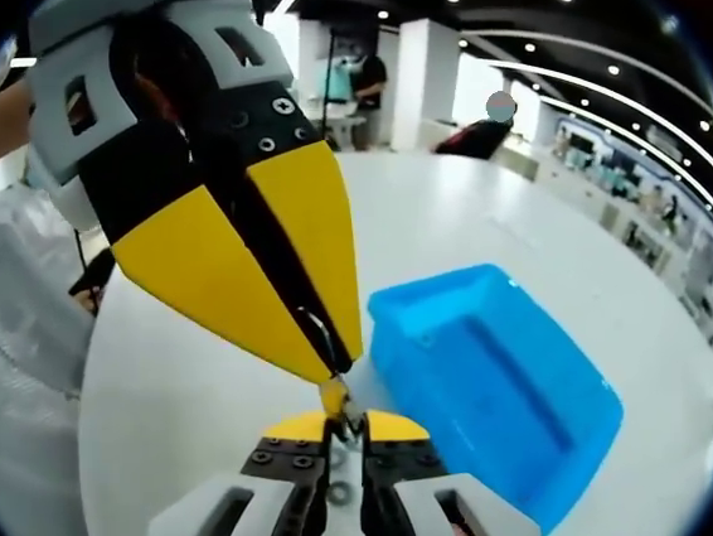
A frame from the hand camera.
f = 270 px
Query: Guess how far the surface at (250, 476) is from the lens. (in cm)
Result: About 5.2 centimetres
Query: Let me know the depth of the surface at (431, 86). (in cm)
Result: About 308.3 centimetres
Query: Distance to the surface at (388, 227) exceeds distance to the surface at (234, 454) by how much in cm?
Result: About 24.4 centimetres
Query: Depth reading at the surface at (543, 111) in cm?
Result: About 362.2 centimetres
